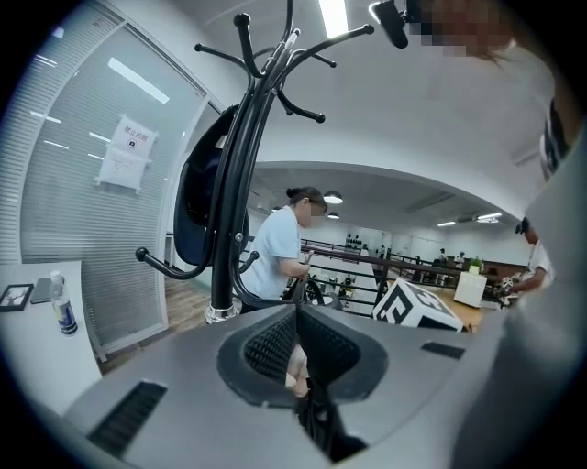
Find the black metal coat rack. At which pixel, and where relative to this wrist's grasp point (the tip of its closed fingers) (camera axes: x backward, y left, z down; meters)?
(234,183), offset (-0.062, 0.088, -0.123)

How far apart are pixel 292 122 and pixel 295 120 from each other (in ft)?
0.214

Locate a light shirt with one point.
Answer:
(274, 252)

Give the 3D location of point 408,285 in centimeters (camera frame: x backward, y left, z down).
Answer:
(-12.4, -13.0, 5.7)

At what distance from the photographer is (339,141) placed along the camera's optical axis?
64.09 inches

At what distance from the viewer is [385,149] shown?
4.759 ft

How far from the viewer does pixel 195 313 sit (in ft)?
4.219

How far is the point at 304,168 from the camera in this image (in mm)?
1940

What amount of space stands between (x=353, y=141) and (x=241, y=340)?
2178 millimetres

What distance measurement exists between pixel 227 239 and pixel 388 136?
2301 mm

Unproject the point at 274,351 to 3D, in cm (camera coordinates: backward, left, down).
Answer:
(-7.2, 1.2, 7.5)

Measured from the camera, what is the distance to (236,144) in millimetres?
171

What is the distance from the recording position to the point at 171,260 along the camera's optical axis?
2.270 m

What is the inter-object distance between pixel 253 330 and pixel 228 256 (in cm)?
12.9

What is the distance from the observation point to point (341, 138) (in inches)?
63.72

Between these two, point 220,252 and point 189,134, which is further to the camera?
point 189,134

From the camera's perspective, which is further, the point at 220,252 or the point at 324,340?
the point at 220,252

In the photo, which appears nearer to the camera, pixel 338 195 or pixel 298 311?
pixel 298 311

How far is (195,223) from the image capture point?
0.633 feet
